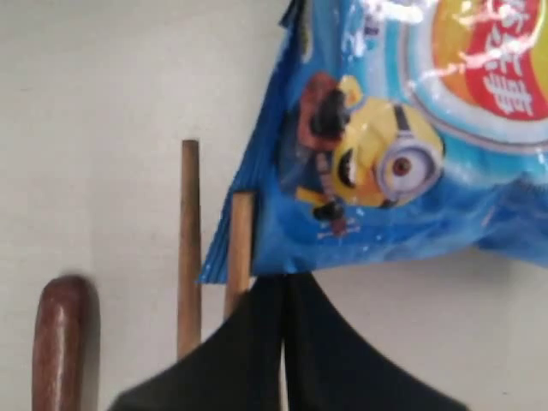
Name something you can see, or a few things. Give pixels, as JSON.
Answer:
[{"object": "blue chip bag", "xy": [411, 129]}]

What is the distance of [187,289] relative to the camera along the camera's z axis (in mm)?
136

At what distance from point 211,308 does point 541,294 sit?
0.342 feet

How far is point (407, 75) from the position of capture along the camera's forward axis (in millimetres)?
74

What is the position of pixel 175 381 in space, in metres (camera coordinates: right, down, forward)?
(-0.014, 0.027, 0.060)

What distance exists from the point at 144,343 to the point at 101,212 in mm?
45

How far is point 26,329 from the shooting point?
0.141 m

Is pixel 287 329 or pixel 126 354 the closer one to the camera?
pixel 287 329

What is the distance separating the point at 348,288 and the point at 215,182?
0.179 ft

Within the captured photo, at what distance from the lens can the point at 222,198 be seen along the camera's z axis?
0.441 feet

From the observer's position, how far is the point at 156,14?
0.431ft

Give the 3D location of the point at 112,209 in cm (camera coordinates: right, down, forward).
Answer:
(-5.2, 0.7, 13.7)

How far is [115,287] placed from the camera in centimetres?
13.9

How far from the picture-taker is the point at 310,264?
95 millimetres

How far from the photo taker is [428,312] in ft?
0.444

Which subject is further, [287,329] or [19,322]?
[19,322]
